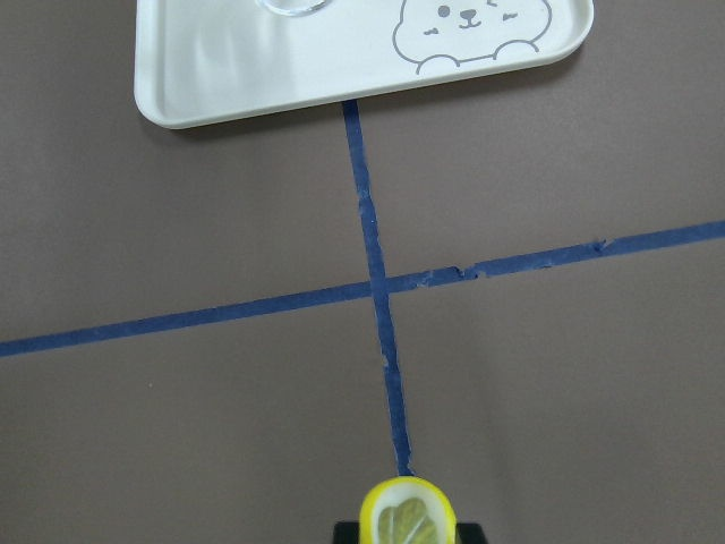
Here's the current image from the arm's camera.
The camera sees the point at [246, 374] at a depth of 0.32 m.
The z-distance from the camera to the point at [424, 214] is 0.32 m.
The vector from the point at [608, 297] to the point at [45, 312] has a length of 0.36 m.
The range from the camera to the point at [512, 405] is 0.29 m.
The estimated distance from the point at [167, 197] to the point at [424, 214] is 0.17 m.
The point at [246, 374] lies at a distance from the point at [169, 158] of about 0.16 m.
